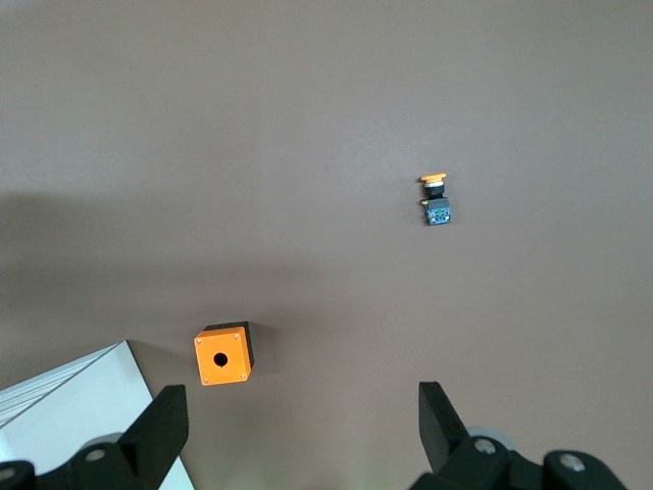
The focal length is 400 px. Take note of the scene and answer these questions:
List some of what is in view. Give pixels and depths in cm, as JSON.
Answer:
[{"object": "yellow-orange capped button", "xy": [438, 199], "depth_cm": 60.8}, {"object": "cabinet", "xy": [71, 409], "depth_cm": 48.9}]

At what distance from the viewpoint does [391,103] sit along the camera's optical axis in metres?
0.617

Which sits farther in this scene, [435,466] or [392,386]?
[392,386]

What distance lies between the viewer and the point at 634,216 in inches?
24.93

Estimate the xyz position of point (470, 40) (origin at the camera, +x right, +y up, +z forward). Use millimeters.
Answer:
(219, 318, 604)

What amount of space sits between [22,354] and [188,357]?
0.933 feet

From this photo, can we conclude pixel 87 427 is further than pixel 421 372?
No

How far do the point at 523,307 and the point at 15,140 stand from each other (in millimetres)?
871

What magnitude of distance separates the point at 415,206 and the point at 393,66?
0.220 m

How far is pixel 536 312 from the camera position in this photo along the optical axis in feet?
2.143

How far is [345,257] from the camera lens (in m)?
0.646

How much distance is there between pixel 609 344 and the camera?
658 mm

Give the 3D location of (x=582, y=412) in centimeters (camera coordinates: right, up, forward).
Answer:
(43.6, -28.6, 67.3)

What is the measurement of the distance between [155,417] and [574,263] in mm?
693

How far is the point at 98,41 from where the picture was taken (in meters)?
0.611

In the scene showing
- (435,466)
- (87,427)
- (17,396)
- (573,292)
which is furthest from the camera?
(573,292)

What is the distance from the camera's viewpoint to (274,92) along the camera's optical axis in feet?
2.024

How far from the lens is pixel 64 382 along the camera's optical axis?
497 mm
